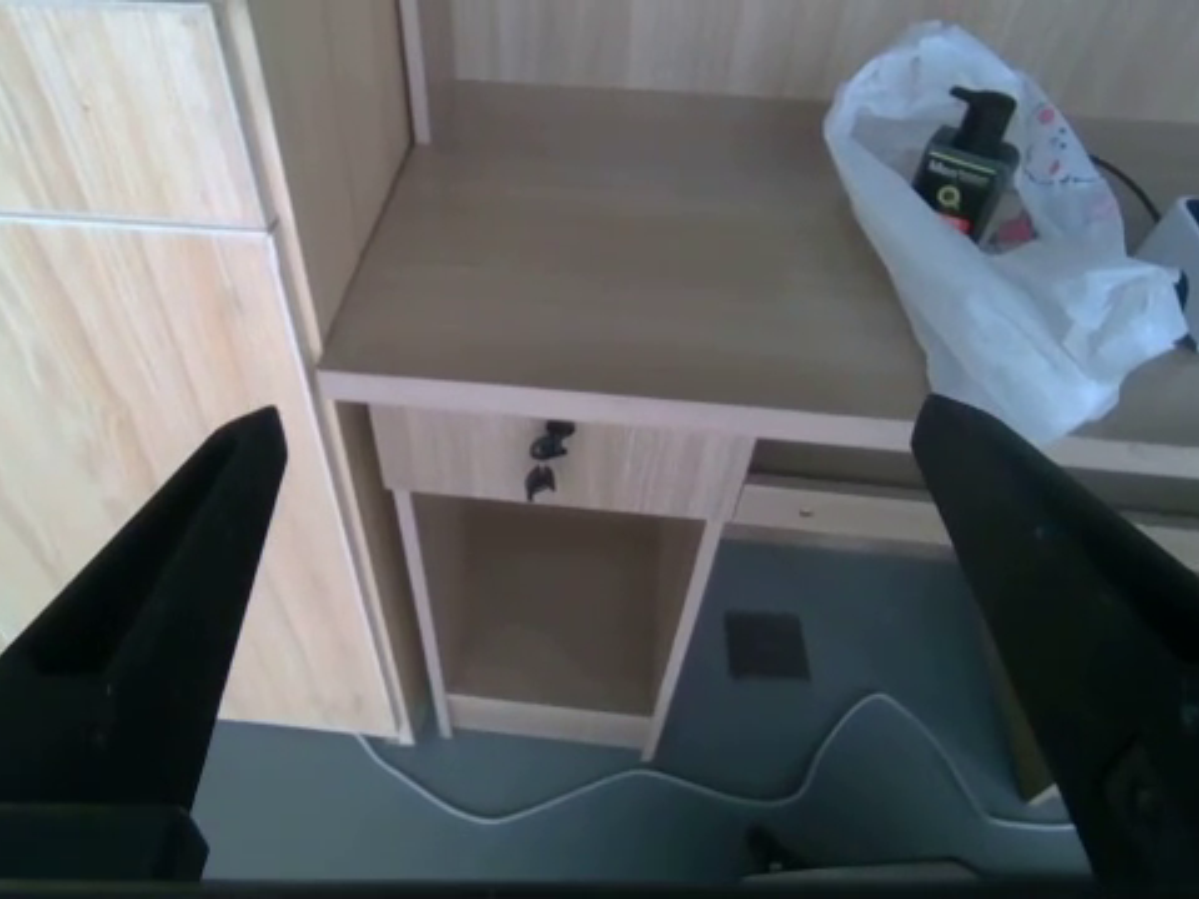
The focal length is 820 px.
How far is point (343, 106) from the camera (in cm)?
53.8
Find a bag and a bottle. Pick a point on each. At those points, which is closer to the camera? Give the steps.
Bag: pixel (1037, 315), depth ≈ 47.0 cm
Bottle: pixel (972, 161), depth ≈ 56.2 cm
Comparison: 47.0 < 56.2
Closer to the camera: bag
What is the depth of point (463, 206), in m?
0.660
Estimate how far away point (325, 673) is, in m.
0.846
